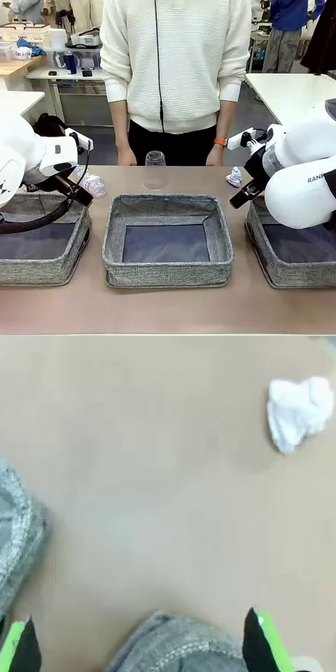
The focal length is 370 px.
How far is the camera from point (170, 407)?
0.28m

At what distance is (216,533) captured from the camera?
26.8 centimetres

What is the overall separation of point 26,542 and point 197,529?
5.27 inches

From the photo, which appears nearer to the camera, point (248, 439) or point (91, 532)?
point (91, 532)

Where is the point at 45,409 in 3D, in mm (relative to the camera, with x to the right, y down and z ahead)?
(-86, -69, 255)

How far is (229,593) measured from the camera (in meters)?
0.26

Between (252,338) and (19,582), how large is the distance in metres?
0.28

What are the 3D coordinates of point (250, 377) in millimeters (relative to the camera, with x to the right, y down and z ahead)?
(71, -106, 302)

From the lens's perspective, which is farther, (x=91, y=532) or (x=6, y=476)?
(x=91, y=532)

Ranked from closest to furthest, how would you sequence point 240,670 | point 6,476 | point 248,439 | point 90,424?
point 6,476, point 240,670, point 90,424, point 248,439

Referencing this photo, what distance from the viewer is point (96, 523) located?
249mm

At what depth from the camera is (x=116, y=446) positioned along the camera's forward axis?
0.861 feet

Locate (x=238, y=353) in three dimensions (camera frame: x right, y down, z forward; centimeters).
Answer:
(6.3, -12.9, 30.4)

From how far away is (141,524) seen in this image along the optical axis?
10.10 inches

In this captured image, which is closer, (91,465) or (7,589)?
(7,589)

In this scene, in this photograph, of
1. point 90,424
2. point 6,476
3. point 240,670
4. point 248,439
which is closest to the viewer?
point 6,476

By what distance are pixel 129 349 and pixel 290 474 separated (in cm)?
16.0

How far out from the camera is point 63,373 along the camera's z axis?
263mm

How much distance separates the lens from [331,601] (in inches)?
11.16

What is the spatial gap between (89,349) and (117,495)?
11.9 cm

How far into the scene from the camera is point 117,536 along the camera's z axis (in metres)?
0.25

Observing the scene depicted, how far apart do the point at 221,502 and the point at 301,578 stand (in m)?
0.09

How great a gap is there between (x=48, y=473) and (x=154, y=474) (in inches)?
2.91
